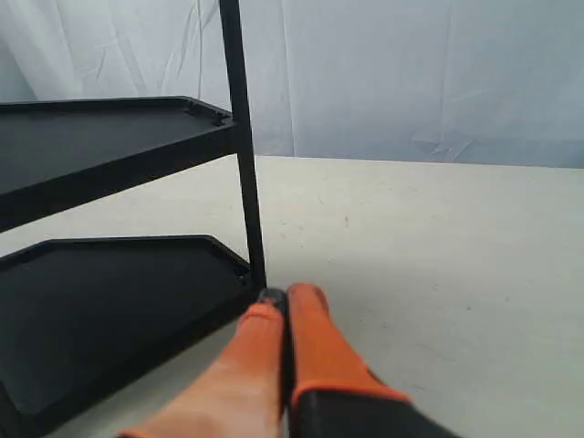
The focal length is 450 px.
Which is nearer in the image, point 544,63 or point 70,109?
point 70,109

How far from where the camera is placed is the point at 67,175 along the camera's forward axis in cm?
27.5

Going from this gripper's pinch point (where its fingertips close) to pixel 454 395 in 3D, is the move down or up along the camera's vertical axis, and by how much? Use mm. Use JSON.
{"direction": "down", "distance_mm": 115}

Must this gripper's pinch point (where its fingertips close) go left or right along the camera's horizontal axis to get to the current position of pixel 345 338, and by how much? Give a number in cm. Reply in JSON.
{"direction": "right", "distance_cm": 4.9}

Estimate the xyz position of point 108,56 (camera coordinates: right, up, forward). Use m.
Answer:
(-0.328, 0.260, 0.814)

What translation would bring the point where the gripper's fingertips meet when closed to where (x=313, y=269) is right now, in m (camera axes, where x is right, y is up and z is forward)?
(0.025, -0.043, 0.367)

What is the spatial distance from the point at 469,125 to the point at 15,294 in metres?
0.636

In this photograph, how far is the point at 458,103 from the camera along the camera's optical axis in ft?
2.225

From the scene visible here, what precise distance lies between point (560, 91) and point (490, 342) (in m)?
0.417

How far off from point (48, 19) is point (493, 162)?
2.643ft

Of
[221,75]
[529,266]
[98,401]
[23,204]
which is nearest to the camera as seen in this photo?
[23,204]

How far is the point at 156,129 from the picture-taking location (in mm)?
360

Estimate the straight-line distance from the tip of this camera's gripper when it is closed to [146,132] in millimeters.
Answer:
271

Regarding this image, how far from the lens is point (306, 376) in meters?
0.075

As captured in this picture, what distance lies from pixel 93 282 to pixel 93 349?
0.101m

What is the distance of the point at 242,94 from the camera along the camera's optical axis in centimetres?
31.6

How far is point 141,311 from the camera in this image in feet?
1.418

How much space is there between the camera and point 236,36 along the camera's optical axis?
291 millimetres

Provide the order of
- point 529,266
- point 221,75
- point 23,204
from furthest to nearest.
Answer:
point 221,75 > point 529,266 > point 23,204

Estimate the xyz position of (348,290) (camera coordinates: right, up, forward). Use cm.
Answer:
(5.8, -9.0, 45.4)

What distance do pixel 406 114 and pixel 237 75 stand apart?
0.465 meters

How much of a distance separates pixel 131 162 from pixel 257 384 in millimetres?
262

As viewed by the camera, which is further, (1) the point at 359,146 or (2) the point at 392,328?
(1) the point at 359,146

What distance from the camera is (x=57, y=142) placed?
0.346 m

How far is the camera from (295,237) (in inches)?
21.36

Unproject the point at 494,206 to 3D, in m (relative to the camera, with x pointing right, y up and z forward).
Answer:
(0.256, -0.007, 0.569)

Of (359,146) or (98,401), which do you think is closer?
(98,401)
